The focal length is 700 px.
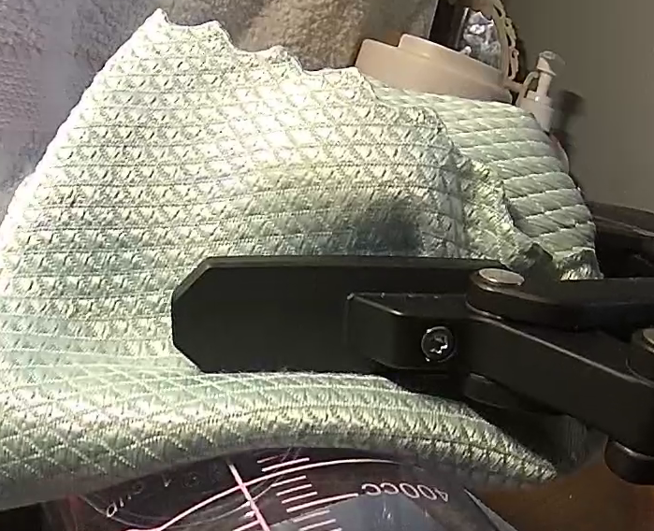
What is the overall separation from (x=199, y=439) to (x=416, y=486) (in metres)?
0.034

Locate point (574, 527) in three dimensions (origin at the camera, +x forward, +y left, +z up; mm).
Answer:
(263, -107, -102)

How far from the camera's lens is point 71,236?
109mm

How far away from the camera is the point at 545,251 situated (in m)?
0.122

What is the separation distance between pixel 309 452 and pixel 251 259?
3.1cm

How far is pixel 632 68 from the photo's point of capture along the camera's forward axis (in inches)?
19.10

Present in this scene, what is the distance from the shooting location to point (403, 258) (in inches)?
4.49

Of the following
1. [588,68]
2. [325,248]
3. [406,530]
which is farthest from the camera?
[588,68]

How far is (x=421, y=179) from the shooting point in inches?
4.60

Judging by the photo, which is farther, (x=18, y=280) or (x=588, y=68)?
(x=588, y=68)

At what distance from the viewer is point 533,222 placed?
12.3cm

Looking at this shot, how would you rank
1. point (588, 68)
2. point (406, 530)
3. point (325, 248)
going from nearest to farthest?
point (406, 530) < point (325, 248) < point (588, 68)

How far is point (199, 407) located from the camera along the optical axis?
3.89 inches

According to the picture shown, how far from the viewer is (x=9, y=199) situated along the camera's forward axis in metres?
0.289

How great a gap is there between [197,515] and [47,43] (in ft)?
0.793

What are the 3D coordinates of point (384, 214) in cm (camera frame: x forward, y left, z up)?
(11.6, -1.0, 0.9)

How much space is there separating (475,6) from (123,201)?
47.9 centimetres

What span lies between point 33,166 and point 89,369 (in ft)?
0.746

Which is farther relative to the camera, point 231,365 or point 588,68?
point 588,68

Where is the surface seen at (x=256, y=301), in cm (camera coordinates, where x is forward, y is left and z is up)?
(10.7, 1.1, -0.6)

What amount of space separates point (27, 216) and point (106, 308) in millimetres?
21

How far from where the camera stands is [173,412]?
98 millimetres

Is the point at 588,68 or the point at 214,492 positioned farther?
the point at 588,68
